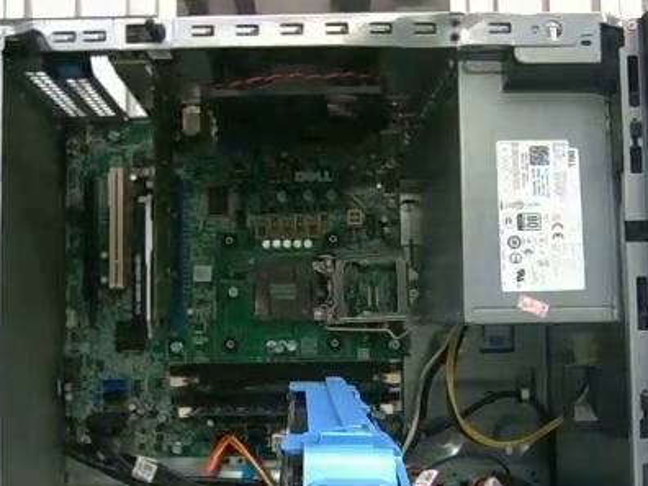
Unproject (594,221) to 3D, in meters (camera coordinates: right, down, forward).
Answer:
(0.137, -0.010, 0.336)

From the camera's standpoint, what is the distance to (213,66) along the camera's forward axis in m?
0.338

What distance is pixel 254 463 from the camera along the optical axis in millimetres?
406

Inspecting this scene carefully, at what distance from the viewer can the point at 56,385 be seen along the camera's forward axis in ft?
1.405

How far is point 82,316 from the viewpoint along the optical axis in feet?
1.497

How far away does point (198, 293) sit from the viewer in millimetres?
463

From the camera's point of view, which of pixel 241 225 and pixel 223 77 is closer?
pixel 223 77

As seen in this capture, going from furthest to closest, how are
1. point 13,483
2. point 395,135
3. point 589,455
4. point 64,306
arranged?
point 395,135
point 64,306
point 589,455
point 13,483

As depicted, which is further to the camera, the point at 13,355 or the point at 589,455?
the point at 589,455

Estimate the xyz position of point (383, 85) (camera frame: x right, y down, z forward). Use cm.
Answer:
(3.1, -8.2, 35.1)

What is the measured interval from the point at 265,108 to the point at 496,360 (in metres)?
0.253

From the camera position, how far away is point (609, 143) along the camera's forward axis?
342mm

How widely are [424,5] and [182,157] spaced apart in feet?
0.712

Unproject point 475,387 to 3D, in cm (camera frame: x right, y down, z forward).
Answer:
(11.0, 10.5, 47.2)

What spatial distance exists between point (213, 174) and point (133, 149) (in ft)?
0.201

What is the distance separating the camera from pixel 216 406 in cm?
44.4

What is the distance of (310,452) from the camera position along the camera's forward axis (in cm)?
12.5

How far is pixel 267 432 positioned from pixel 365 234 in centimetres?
15.6

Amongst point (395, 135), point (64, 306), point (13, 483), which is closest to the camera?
point (13, 483)

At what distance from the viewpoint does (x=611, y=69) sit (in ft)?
1.111

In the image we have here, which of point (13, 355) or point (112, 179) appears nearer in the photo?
point (13, 355)

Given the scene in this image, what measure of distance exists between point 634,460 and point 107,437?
0.330 m

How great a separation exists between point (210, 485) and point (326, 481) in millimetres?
311
